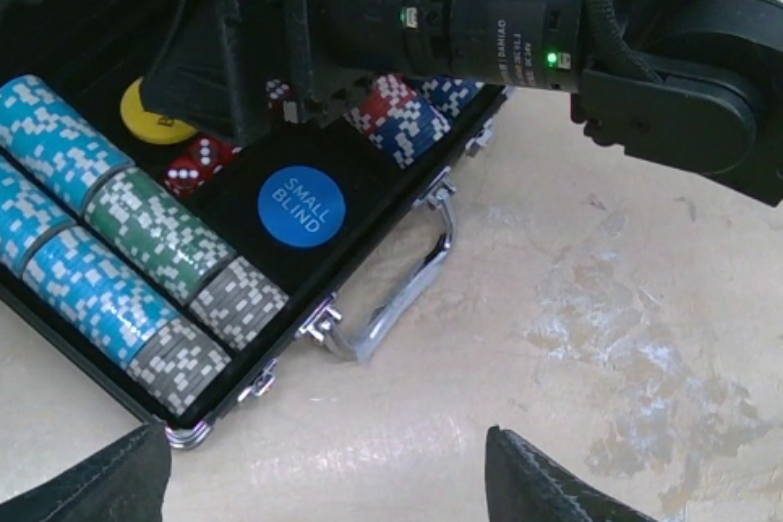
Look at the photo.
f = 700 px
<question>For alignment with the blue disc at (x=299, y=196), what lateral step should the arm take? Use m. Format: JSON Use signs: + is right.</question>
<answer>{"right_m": -0.029}</answer>
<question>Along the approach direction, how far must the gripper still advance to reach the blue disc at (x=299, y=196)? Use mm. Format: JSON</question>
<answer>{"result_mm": 240}</answer>
